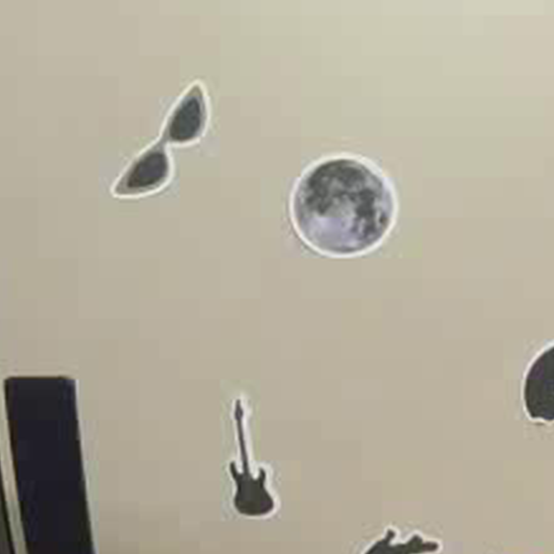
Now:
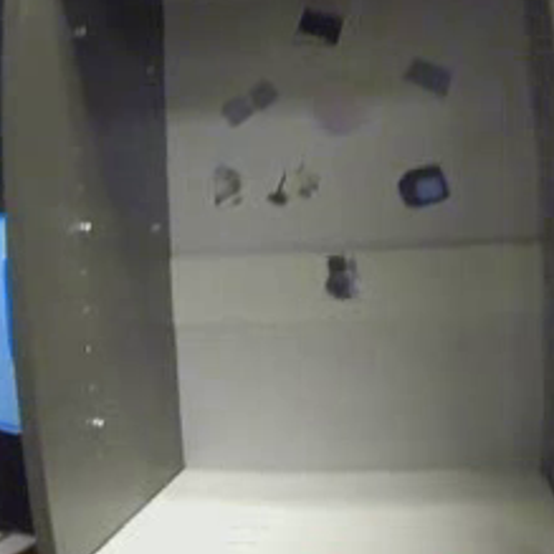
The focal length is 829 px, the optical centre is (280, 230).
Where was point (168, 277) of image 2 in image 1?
hidden
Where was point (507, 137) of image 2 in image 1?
hidden
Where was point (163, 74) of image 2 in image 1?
hidden
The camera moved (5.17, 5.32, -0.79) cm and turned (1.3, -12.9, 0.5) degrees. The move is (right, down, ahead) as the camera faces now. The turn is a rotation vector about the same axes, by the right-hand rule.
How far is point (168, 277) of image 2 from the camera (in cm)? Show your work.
In image 1: hidden, so can't triangulate
Estimated depth ≈ 75.6 cm
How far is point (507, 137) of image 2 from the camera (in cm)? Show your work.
In image 1: hidden, so can't triangulate
Estimated depth ≈ 72.1 cm
